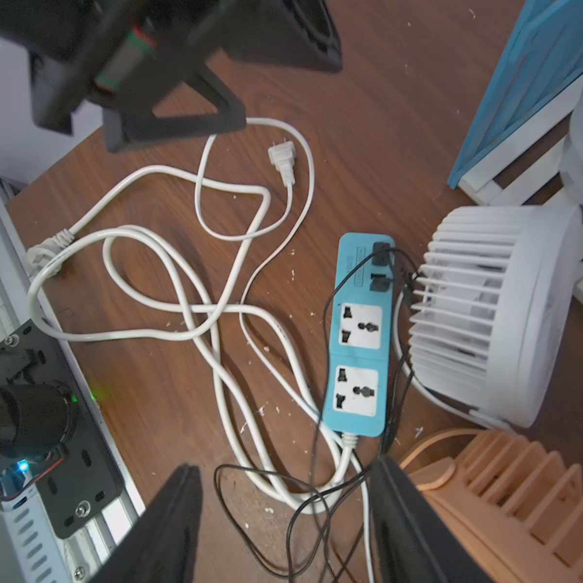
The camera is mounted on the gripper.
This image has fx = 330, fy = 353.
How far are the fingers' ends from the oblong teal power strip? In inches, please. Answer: 7.2 inches
